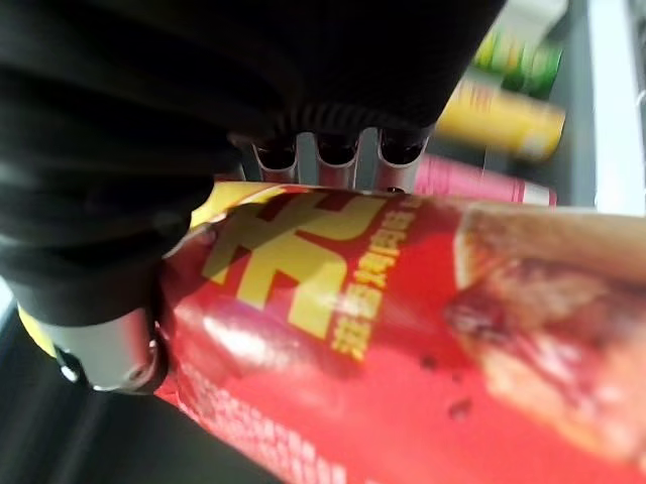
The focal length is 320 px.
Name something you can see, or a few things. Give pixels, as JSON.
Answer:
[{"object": "red can", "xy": [403, 383]}]

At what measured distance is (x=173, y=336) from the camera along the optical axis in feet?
0.281

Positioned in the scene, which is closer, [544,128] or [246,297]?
[246,297]

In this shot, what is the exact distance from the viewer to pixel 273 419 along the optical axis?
0.073 meters

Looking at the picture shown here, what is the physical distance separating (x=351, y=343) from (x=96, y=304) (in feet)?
0.180

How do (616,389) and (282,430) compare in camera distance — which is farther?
(282,430)

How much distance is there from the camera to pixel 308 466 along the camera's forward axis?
0.233ft

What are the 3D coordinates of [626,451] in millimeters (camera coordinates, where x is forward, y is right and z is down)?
(45, 46, 28)

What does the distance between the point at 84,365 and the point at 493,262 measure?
9.9cm

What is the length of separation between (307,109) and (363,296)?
43 millimetres

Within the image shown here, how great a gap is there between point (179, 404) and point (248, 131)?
0.266 ft

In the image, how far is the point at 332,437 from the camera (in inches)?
2.60

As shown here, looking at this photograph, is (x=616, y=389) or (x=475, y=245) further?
(x=475, y=245)

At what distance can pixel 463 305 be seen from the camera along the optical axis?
0.062 meters

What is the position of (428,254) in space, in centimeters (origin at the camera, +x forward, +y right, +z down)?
(7.0, 2.7, -0.1)

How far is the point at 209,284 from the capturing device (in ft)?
0.268

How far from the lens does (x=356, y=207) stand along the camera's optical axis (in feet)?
0.279

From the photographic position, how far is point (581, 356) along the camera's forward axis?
0.051 m
